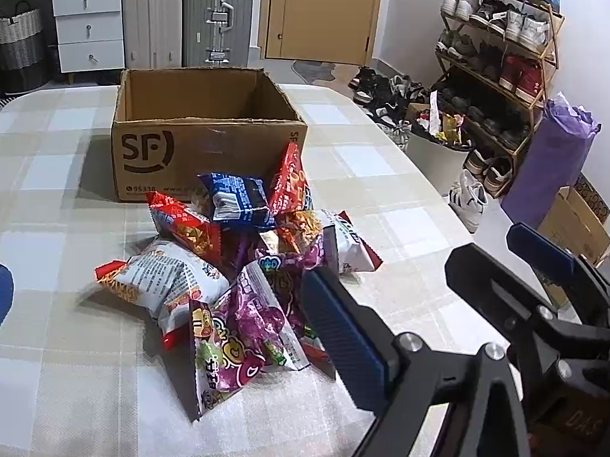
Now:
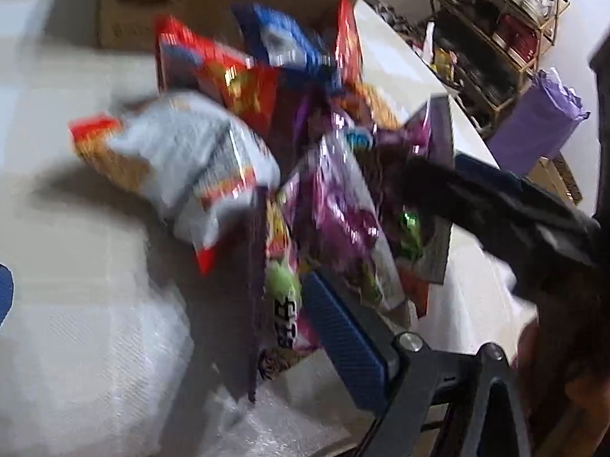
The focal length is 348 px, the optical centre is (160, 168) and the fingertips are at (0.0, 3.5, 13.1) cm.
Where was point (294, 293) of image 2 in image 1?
[217, 357]
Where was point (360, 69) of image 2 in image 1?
[302, 198]
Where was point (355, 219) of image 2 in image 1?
[267, 314]
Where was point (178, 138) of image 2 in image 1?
[154, 273]
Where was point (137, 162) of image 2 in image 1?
[132, 288]
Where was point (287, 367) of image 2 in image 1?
[219, 400]
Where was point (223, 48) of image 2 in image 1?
[190, 208]
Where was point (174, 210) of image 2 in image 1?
[156, 313]
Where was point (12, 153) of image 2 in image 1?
[62, 279]
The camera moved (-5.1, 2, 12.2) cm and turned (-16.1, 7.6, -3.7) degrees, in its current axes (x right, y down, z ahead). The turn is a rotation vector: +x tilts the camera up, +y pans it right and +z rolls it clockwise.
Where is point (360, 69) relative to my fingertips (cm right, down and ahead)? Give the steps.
In image 1: (302, 198)
Lens distortion: too large to triangulate
Estimated depth ≈ 20.7 cm
Right of the camera ≈ 14.0 cm
Down from the camera ≈ -6.9 cm
From the fingertips = (right, down, depth) - fingertips = (14.0, -6.9, 20.7) - (0.0, 3.5, 13.1) = (14.0, -10.4, 7.6) cm
Is that point where the fingertips would close? no
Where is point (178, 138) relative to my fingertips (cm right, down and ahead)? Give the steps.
In image 1: (154, 273)
Lens distortion: small
With the camera's turn undone = (154, 273) rotated by (16.1, -7.6, 3.7) degrees = (105, 171)
Parallax in x = 105 - 178 = -73 px
Pixels from centre = 105 - 160 = -55 px
Depth = (focal length * move right - pixels from centre * move ahead) / parallax = (348 * (-5.1) - (-55) * 12.2) / (-73) = (-1774.8 - (-671)) / (-73) = -1103.8 / (-73) = 15.1 cm
Right of the camera = (x - centre x) * depth / focal length = (178 - 160) * 15.1 / 348 = 0.8 cm
Down from the camera = (y - centre y) * depth / focal length = (138 - 168) * 15.1 / 348 = -1.3 cm
From the fingertips = (right, down, depth) - fingertips = (0.8, -1.3, 15.1) - (0.0, 3.5, 13.1) = (0.8, -4.8, 2.0) cm
Is that point where the fingertips would close? no
